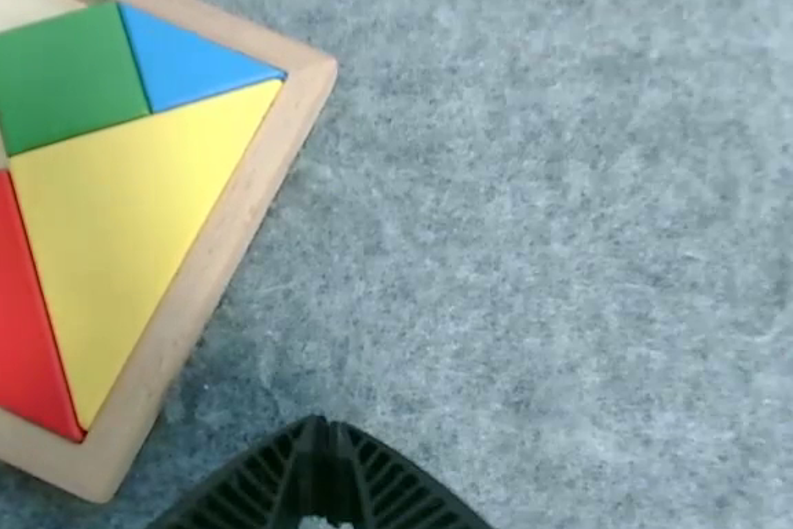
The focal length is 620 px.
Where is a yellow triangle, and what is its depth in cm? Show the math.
Location: (119, 200)
Edges: (11, 158), (183, 255)
Size in the image = sqrt((183 - 11)^2 + (255 - 158)^2) = 197 px
Actual size: about 4.7 cm
Depth = focal length * actual size / size in the image = 620 * 4.7 / 197 = 14.8 cm
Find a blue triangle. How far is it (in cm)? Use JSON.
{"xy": [185, 68], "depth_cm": 15.4}
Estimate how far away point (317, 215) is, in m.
0.155
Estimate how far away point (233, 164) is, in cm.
14.8
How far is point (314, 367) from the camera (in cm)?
14.6
